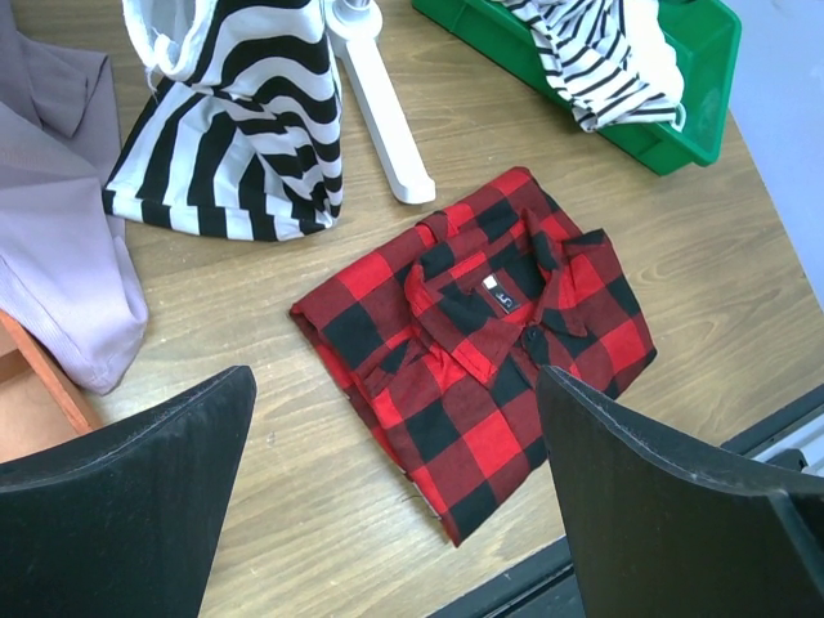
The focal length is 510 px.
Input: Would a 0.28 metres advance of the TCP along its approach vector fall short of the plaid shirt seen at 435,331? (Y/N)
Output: N.
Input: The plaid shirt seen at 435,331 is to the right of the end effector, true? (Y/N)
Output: Y.
